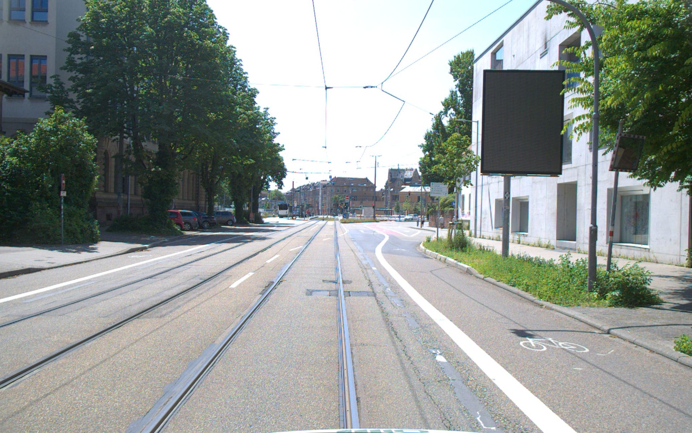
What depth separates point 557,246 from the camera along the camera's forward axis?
28732 mm

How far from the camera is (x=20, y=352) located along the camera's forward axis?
6.25 meters

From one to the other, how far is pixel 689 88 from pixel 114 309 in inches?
447

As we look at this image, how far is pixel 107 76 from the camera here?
105 ft

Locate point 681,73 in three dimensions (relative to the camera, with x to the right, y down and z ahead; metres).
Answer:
(5.91, -2.38, 10.43)

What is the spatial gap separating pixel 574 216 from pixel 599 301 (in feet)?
62.0

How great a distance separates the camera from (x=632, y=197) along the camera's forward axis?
22.8m

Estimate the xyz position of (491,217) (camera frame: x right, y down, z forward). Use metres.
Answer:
(9.81, 0.27, 40.96)

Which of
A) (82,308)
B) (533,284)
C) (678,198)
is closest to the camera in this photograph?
(82,308)

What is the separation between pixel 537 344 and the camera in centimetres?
746

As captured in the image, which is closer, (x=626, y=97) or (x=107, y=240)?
(x=626, y=97)

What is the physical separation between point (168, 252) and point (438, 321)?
16.2 m

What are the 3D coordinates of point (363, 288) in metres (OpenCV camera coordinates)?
(0.24, 1.53, 12.32)

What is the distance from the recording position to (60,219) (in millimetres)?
24101

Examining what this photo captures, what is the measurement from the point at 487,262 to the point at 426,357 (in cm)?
1137

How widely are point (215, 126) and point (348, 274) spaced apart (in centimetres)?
2354

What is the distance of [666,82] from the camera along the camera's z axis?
35.0ft

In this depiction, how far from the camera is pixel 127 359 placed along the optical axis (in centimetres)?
603

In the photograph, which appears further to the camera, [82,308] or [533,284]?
[533,284]

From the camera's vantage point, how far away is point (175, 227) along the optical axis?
123 ft

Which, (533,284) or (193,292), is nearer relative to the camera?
(193,292)

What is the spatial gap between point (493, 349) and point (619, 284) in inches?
224

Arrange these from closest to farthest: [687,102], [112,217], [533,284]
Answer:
[687,102] → [533,284] → [112,217]
